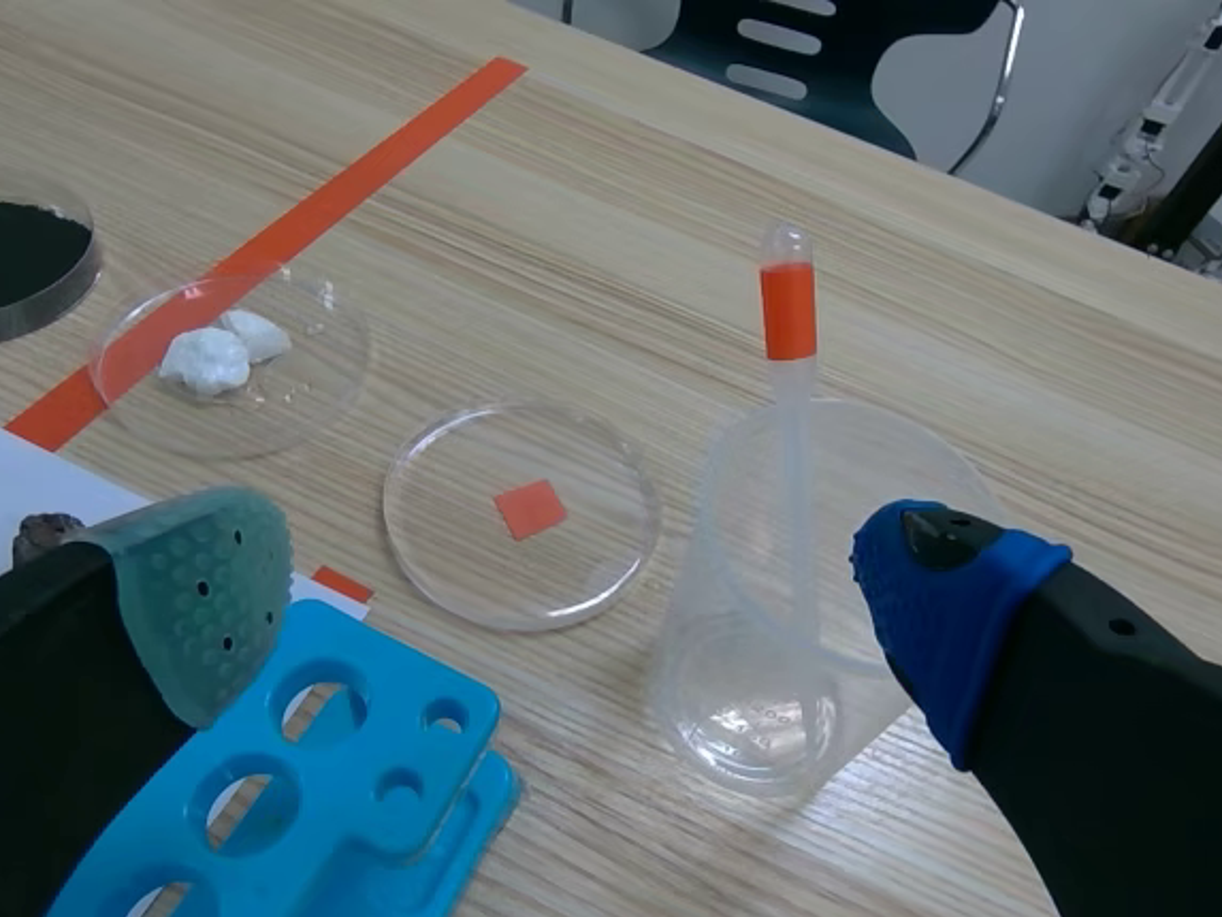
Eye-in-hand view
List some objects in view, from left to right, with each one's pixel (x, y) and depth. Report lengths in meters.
dark brown rock: [35, 536], 0.230 m
white cotton ball: [207, 361], 0.285 m
white cotton ball: [263, 340], 0.300 m
clear petri dish: [297, 395], 0.299 m
clear petri dish: [504, 515], 0.286 m
clear plastic beaker: [760, 704], 0.203 m
dark green chair: [817, 60], 1.076 m

